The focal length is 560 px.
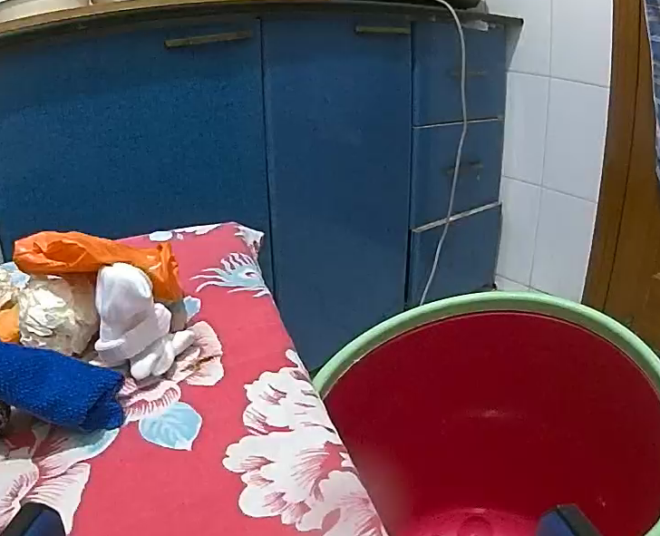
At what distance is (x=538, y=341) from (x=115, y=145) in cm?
63.4

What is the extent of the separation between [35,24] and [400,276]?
94.6cm

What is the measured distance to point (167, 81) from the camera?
782 mm

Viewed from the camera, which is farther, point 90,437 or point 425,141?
point 425,141

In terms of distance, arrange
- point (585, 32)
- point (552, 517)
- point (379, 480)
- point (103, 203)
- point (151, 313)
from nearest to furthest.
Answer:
point (552, 517) < point (151, 313) < point (379, 480) < point (103, 203) < point (585, 32)

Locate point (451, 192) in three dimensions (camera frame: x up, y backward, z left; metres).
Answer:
(0.188, -1.339, -0.295)

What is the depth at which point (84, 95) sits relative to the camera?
0.702m

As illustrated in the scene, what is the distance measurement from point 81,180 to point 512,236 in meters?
1.172

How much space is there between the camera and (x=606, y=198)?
1269 mm

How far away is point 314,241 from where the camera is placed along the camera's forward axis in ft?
3.547

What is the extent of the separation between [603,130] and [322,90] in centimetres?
72.8

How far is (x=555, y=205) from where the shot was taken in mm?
1400

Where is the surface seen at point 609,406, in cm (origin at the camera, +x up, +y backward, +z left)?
(-9.5, -36.1, -20.6)

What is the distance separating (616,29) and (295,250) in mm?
918

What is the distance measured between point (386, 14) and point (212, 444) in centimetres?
99.0

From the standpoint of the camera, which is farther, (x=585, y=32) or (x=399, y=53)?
(x=585, y=32)

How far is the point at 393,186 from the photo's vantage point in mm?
1191

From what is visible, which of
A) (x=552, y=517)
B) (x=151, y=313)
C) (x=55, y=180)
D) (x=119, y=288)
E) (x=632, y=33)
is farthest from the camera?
(x=632, y=33)

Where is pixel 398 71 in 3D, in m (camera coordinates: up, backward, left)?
(0.408, -1.097, -0.142)

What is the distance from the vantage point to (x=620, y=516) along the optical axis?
0.343 m

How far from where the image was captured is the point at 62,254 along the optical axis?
0.295 metres

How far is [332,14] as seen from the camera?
942 mm

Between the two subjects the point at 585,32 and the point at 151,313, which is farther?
the point at 585,32
